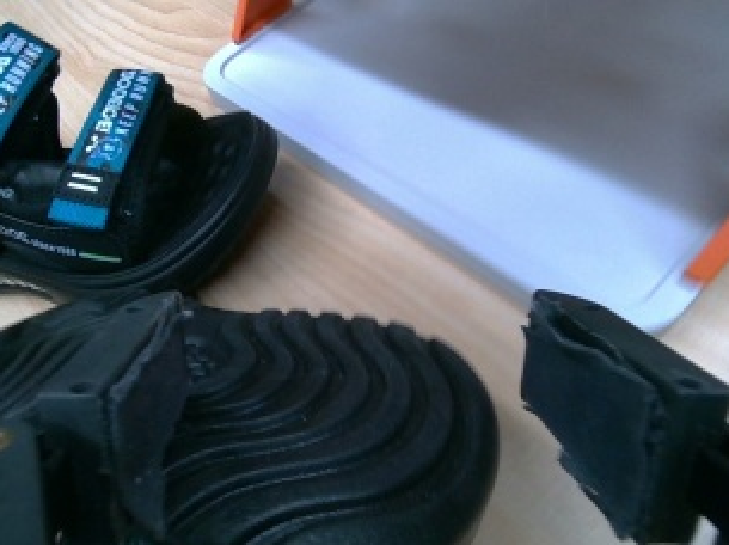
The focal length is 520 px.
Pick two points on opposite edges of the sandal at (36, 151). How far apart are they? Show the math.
Physical size ~ 9.4 cm
Edge pixels: (25, 287), (45, 44)
Size in the image = sqrt((45 - 25)**2 + (287 - 44)**2) = 244 px
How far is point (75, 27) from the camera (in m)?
0.35
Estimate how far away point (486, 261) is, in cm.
17.9
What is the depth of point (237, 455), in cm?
10.8
